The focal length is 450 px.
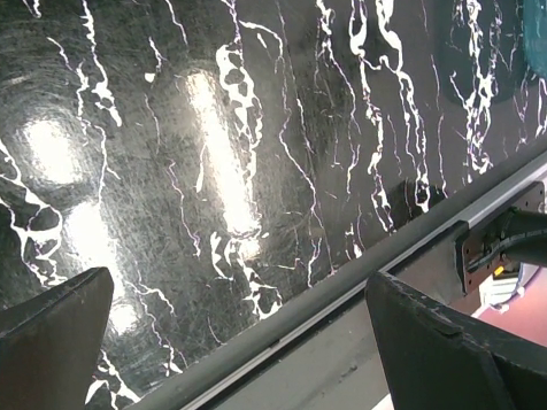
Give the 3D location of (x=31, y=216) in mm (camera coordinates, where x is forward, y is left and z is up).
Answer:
(238, 134, -6)

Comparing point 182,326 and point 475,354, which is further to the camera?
point 182,326

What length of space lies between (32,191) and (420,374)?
0.714 feet

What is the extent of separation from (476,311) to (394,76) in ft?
1.038

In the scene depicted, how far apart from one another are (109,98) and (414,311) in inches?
8.52

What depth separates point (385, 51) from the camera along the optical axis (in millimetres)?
402

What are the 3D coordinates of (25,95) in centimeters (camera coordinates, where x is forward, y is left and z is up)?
(23.0, 13.1, 5.8)

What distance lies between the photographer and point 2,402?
0.252ft

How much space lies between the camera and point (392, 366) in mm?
124

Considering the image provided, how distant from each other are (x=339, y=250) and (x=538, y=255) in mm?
268

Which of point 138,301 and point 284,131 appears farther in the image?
point 284,131

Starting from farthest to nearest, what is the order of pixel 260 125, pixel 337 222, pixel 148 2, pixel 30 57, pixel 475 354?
pixel 337 222 > pixel 260 125 > pixel 148 2 > pixel 30 57 > pixel 475 354

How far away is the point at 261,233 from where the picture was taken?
34.0 centimetres

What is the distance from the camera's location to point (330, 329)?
1.311 feet

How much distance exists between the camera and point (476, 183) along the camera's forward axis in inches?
20.83

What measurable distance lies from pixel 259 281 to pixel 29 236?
0.169 meters

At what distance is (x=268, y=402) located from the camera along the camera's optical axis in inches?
14.29

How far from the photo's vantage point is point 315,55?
35.3cm

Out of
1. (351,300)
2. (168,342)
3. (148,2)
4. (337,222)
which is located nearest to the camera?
(148,2)

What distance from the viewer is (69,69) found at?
243mm

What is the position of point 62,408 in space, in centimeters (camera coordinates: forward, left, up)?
(10.3, 5.1, -4.9)

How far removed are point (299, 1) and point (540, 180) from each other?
1.463 ft

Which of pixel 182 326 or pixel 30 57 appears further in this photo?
pixel 182 326
